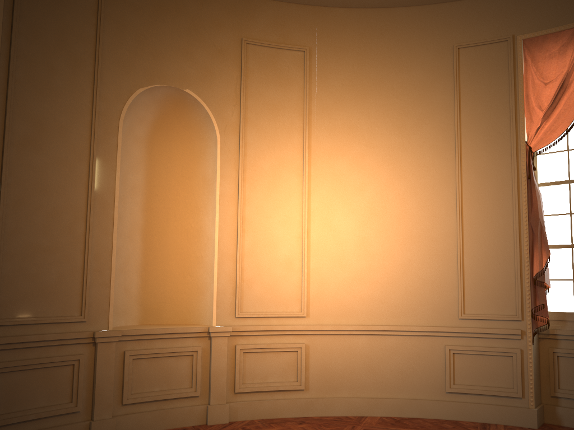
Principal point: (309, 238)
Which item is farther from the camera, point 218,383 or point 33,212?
point 218,383

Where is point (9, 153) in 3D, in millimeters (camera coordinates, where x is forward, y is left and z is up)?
(3699, 2234, 632)

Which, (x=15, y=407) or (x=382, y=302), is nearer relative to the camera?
(x=15, y=407)

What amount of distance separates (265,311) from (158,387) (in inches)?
46.8

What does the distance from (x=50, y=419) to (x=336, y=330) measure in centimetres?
258

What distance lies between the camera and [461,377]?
15.8ft

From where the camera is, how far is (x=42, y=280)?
12.6 feet

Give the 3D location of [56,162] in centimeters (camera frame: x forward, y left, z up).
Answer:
(397, 202, 60)

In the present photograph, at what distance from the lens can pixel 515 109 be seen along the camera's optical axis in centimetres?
488

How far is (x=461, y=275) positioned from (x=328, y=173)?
1.68 metres

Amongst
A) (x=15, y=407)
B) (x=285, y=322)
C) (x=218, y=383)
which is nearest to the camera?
(x=15, y=407)

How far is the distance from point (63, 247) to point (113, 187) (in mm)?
665

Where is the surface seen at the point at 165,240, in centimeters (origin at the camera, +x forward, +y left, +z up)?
(498, 145, -3)

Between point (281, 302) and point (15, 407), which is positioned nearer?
point (15, 407)

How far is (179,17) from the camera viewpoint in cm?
479

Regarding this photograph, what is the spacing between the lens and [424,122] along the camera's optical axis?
16.9ft

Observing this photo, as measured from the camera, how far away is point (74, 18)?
13.6 feet

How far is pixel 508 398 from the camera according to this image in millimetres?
4671

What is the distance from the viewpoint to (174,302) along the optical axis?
4.95m

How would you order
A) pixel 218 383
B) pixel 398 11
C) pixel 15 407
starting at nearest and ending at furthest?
pixel 15 407, pixel 218 383, pixel 398 11

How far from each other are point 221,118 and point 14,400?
298 cm

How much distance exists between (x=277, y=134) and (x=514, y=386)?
3358 mm

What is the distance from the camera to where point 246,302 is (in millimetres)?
4843
